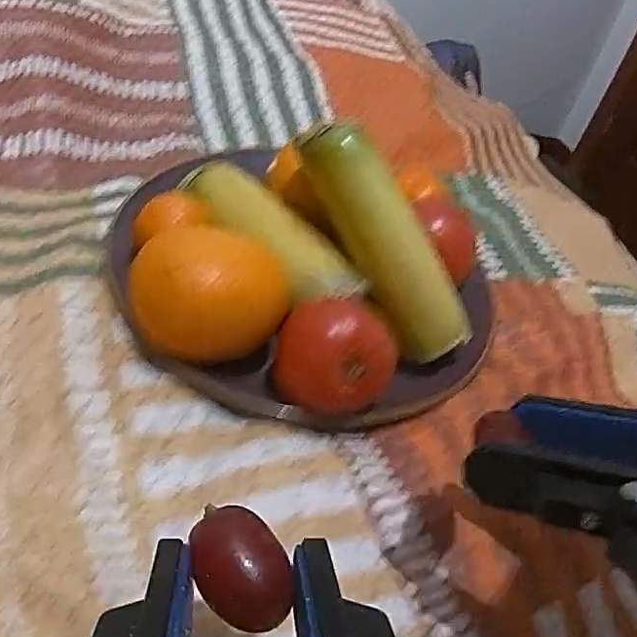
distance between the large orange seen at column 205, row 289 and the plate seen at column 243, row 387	4.1 centimeters.
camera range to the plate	23.1 centimeters.
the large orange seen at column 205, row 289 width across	6.2 centimeters.
